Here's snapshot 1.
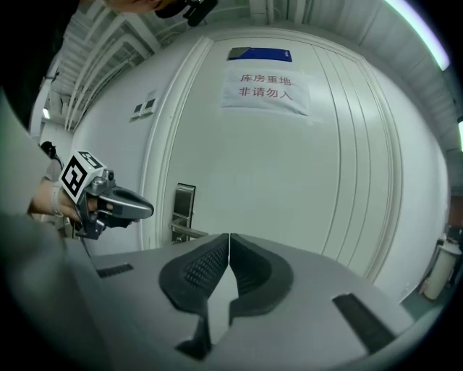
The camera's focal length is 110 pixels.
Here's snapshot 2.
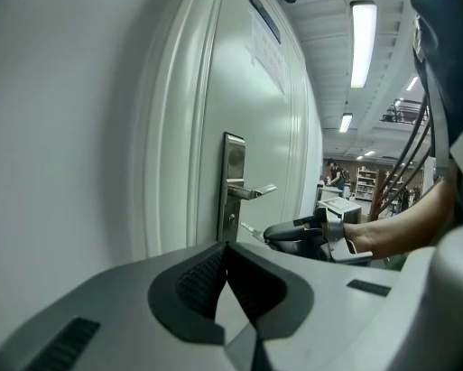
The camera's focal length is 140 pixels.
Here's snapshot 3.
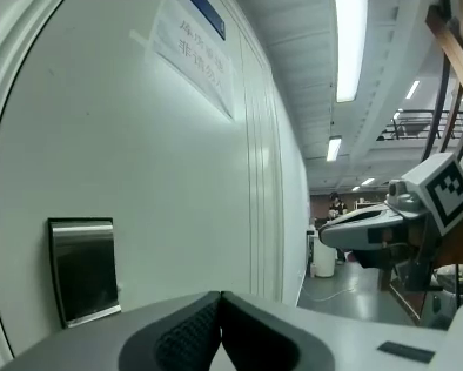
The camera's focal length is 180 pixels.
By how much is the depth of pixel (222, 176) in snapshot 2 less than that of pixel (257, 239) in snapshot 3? 34.3cm
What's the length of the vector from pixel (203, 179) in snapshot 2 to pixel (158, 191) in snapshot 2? Around 10.3cm
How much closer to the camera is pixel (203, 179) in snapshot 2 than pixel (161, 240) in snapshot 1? 12.2cm
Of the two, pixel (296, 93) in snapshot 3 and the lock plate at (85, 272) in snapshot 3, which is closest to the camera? The lock plate at (85, 272) in snapshot 3
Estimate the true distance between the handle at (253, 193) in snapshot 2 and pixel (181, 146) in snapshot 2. Around 17.2cm
